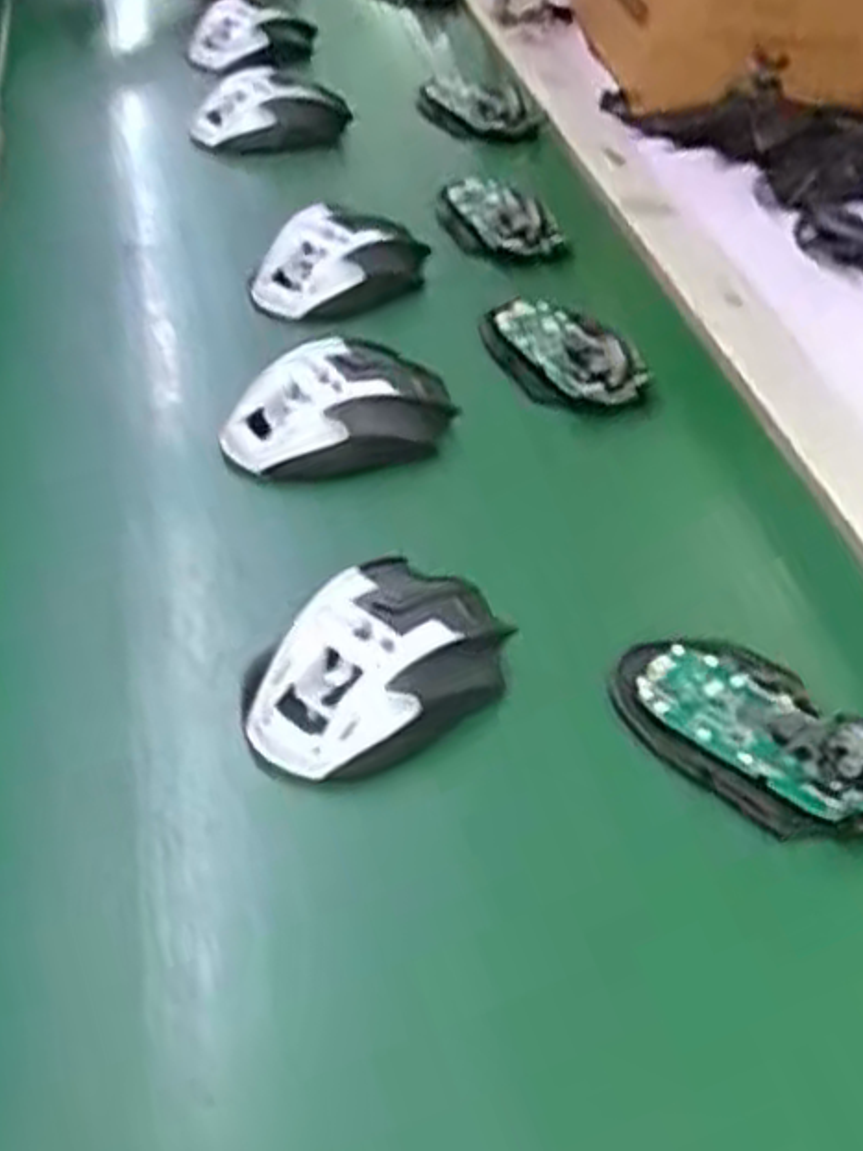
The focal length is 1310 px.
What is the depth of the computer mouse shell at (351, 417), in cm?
63.2
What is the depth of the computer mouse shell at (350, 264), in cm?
75.0
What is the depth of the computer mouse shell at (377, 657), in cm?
49.4
